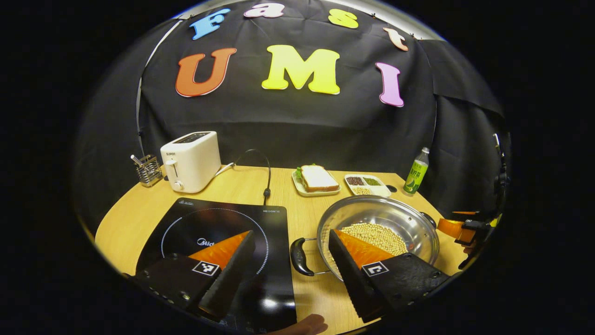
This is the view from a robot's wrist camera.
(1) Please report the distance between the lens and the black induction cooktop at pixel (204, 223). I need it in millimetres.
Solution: About 226 millimetres.
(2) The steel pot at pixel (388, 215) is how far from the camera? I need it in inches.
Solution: About 11.4 inches.
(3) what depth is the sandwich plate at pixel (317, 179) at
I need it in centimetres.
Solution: About 44.7 centimetres.
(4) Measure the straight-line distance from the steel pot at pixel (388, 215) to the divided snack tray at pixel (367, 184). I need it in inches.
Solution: About 7.7 inches.
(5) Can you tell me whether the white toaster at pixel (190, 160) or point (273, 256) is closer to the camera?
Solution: Point (273, 256).
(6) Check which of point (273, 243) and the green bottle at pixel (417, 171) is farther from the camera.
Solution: The green bottle at pixel (417, 171).
